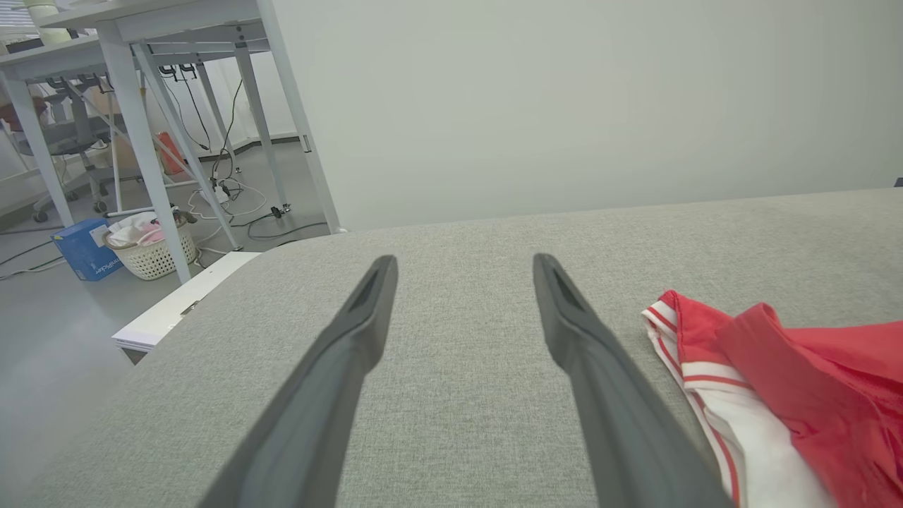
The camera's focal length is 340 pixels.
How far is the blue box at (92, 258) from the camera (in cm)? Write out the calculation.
Actual span ≈ 22.2 cm
Opposite edges: (76, 224), (102, 277)
Span in the image = √((102 - 76)² + (277 - 224)²) = 59 px
Depth = focal length · actual span / span in the image = 340 · 22.2 / 59 = 127.9 cm
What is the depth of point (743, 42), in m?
0.528
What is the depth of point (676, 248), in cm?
35.5
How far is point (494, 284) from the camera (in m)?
0.338
